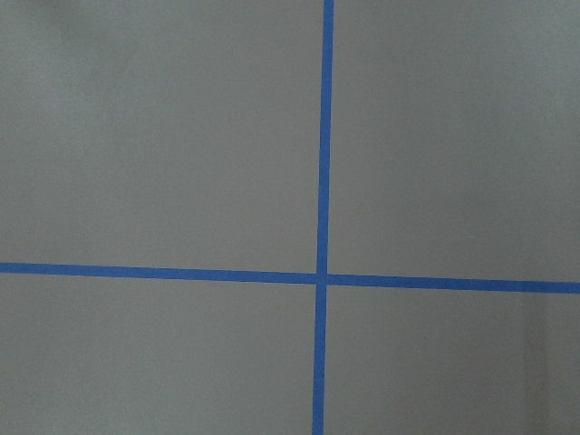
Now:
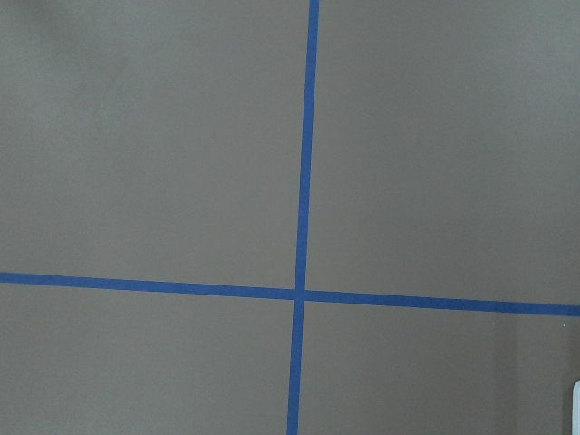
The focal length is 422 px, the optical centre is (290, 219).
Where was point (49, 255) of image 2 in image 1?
[64, 244]
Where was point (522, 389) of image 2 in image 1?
[552, 370]
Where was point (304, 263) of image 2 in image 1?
[326, 246]
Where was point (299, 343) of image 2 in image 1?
[323, 328]
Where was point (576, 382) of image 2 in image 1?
out of view
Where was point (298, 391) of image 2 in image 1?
[323, 376]
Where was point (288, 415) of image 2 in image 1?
[313, 401]
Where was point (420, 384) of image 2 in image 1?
[447, 367]
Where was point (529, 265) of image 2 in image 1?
[557, 244]
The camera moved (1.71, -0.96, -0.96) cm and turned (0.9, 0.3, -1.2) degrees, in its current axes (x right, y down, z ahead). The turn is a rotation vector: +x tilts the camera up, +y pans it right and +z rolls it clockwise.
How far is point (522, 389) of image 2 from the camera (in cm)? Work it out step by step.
Match in image 1: (552, 370)
Lens distortion: small
Without the rotation = (552, 370) rotated by (-0.9, -0.3, 1.2) degrees = (547, 382)
Parallax in x = 547 - 522 = 25 px
Pixels from centre = 547 - 290 = 257 px
Depth = (focal length * move right - pixels from centre * move ahead) / parallax = (422 * 1.71 - 257 * (-0.96)) / 25 = (721.62 - (-246.72)) / 25 = 968.34 / 25 = 38.7 cm
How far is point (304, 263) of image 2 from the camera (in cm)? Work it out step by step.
Match in image 1: (326, 246)
Lens distortion: small
Without the rotation = (326, 246) rotated by (-0.9, -0.3, 1.2) degrees = (323, 253)
Parallax in x = 323 - 304 = 19 px
Pixels from centre = 323 - 290 = 33 px
Depth = (focal length * move right - pixels from centre * move ahead) / parallax = (422 * 1.71 - 33 * (-0.96)) / 19 = (721.62 - (-31.68)) / 19 = 753.3 / 19 = 39.6 cm
